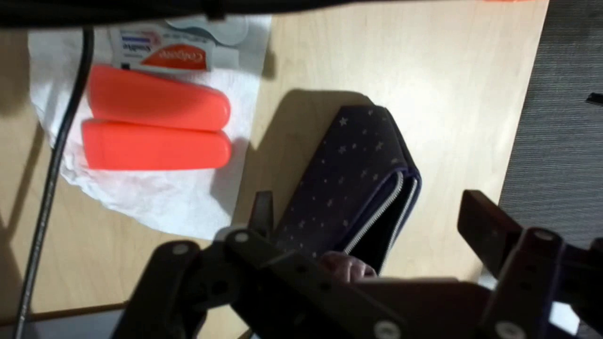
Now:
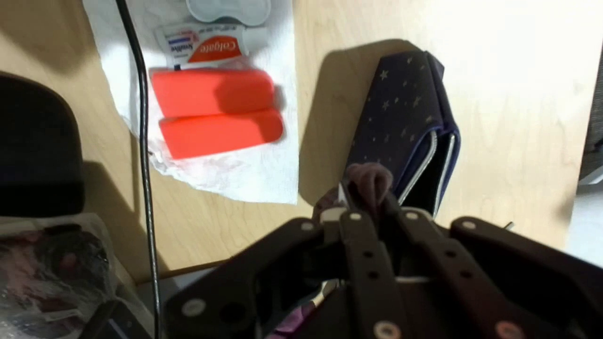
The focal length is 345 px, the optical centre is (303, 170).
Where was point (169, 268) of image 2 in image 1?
[34, 310]
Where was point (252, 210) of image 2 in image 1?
hidden
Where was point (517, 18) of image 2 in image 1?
[456, 99]
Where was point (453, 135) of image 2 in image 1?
[416, 179]
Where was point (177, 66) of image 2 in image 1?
[125, 65]
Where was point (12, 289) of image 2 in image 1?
out of view
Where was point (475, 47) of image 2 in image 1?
[420, 116]
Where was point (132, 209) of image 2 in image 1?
[5, 224]
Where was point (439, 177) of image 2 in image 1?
[396, 221]
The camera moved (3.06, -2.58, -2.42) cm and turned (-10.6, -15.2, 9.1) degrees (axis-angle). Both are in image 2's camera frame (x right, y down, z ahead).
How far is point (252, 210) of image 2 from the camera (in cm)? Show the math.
Same point in image 1: hidden, so can't triangulate
Depth ≈ 40.8 cm
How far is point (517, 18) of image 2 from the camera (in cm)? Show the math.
Same point in image 1: (456, 99)
Lens distortion: small
Without the rotation = (456, 99) rotated by (10.6, 15.2, -9.1) degrees = (577, -30)
Parallax in x = 577 - 517 = 60 px
Pixels from centre = 577 - 303 = 274 px
Depth = (focal length × move right - pixels from centre × move ahead) / parallax = (345 × 3.06 - 274 × (-2.42)) / 60 = (1055.7 - (-663.08)) / 60 = 1718.78 / 60 = 28.6 cm
